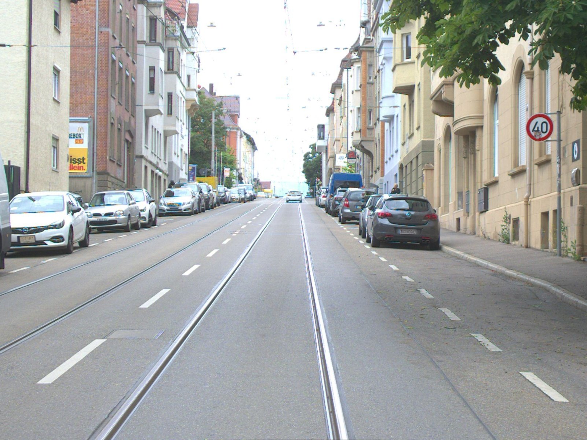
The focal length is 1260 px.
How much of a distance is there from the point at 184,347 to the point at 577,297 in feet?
25.7

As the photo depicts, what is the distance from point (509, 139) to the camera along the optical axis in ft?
119

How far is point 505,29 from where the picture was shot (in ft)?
49.7

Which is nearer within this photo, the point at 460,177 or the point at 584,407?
the point at 584,407

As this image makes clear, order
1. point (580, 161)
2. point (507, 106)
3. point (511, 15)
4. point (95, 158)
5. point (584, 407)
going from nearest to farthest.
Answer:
point (584, 407) < point (511, 15) < point (580, 161) < point (507, 106) < point (95, 158)

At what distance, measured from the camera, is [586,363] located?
1170 cm

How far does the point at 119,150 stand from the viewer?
209 feet

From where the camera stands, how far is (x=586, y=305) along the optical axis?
57.6 ft

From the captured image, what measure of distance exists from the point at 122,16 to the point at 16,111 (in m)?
23.2

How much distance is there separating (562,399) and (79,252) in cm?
2017

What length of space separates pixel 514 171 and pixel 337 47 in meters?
7.07

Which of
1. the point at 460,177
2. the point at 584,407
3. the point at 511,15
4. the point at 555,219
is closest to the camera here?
the point at 584,407

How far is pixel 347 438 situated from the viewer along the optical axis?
26.2ft

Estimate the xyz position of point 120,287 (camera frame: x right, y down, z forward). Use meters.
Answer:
(-2.63, 1.02, 19.14)

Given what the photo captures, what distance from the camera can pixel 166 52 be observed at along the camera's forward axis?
79652mm

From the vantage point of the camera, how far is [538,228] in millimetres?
29335

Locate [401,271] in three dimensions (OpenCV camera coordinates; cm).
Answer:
(202, 95, 2357)

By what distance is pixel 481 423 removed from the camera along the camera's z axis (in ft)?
27.8

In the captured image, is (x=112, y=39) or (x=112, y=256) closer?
(x=112, y=256)

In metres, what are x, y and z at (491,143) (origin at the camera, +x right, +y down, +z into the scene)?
(5.88, -2.25, 37.29)

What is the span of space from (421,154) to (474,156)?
61.3 ft

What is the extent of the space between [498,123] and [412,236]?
221 inches

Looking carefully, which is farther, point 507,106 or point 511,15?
point 507,106
